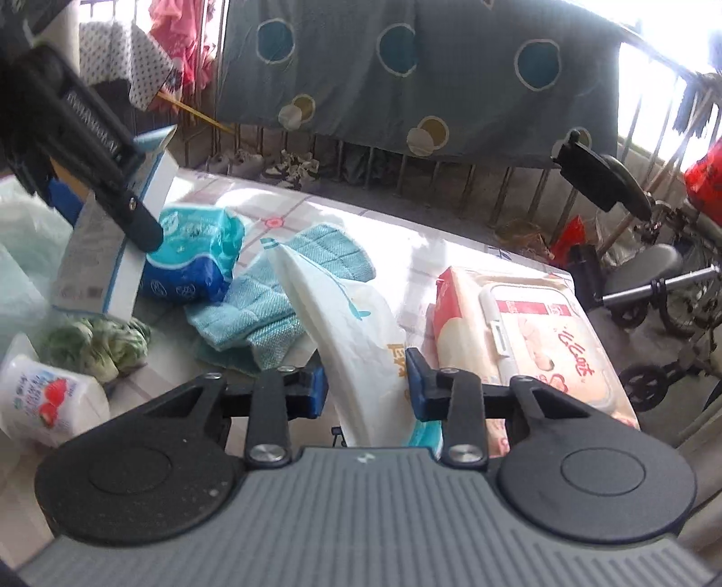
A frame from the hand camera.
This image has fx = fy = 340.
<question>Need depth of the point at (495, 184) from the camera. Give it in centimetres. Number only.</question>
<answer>130.6</answer>
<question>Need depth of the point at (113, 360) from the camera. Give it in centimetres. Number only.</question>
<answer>15.7</answer>
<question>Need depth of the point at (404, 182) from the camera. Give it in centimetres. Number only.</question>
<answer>144.3</answer>
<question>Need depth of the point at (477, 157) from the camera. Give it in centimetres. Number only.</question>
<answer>120.9</answer>
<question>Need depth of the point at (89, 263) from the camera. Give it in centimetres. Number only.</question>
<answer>12.4</answer>
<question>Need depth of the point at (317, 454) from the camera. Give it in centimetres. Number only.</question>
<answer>5.7</answer>
